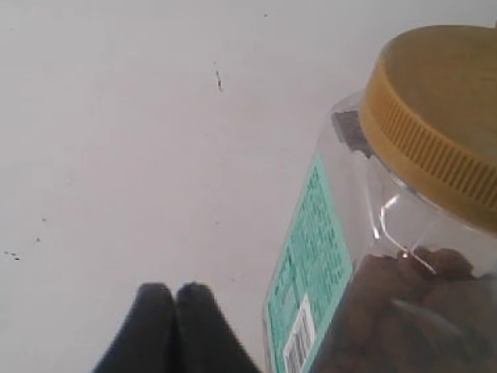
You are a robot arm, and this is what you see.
What's the vertical direction in the image for the gripper to approach the lid at 476,112? Answer: up
Does the gripper's current heading pass within 4cm of the jar at 426,306? Answer: No
in the photo, which way should the gripper shift sideways to get in line with the lid at 476,112? Answer: right
